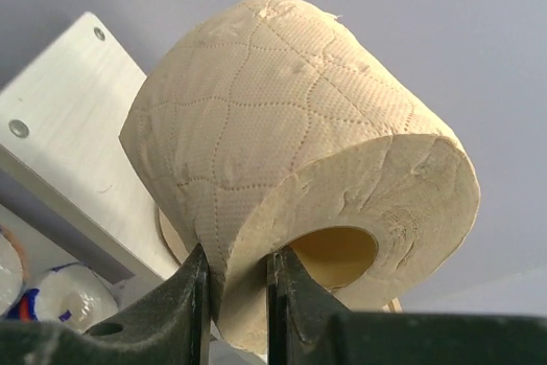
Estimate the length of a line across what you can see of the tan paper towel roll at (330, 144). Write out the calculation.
Real span ≈ 9.0 cm
Edge pixels: (175, 227), (416, 99)
Apparent span = √((416 - 175)² + (227 - 99)²) = 273 px
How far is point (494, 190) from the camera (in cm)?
54.4
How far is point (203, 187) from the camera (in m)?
0.13
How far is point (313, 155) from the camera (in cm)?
10.9
